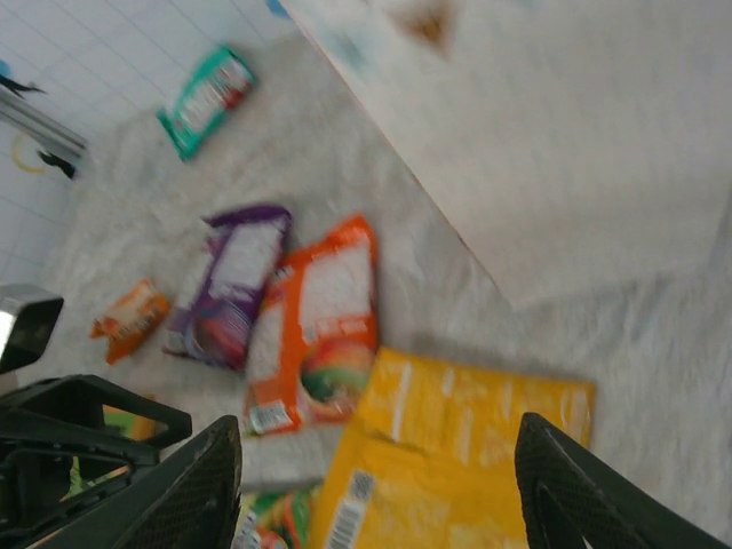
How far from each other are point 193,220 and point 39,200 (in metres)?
0.478

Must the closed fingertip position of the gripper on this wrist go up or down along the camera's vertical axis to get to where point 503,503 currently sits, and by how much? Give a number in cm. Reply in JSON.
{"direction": "down", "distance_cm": 8.2}

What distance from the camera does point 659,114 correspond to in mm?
147

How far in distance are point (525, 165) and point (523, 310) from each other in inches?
5.67

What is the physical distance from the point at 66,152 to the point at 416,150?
3.046ft

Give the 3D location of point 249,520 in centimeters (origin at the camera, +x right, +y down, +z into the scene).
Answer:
(-8.4, 17.1, 30.9)

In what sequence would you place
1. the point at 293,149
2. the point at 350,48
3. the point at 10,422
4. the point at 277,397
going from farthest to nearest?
the point at 293,149 → the point at 277,397 → the point at 10,422 → the point at 350,48

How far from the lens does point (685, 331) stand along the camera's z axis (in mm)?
242

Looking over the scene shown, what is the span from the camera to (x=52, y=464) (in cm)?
23.7

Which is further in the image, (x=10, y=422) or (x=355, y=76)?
(x=10, y=422)

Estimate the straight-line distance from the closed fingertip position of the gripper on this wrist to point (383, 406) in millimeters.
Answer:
188

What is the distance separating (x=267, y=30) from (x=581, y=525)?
0.683 m

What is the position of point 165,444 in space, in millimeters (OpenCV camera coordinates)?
(-127, 104, 274)

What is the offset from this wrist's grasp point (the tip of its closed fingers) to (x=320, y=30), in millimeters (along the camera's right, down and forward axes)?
(-15, -99, 21)

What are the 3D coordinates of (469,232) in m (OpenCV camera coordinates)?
(0.048, -0.020, 0.215)

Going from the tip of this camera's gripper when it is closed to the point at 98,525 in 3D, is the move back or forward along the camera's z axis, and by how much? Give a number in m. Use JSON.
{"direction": "back", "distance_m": 0.039}

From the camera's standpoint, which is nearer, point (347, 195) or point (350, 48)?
point (350, 48)

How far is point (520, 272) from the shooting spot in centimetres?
25.8

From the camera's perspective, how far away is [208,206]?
1.746 ft

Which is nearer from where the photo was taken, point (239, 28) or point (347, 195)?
point (347, 195)

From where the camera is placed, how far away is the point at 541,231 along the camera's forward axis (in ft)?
0.715

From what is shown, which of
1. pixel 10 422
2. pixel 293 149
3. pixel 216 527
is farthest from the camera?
pixel 293 149

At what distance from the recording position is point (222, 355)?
1.244 feet

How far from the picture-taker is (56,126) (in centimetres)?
82.0

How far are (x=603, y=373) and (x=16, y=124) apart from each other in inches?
38.41

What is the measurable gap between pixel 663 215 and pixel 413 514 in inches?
7.74

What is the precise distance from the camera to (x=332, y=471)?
269mm
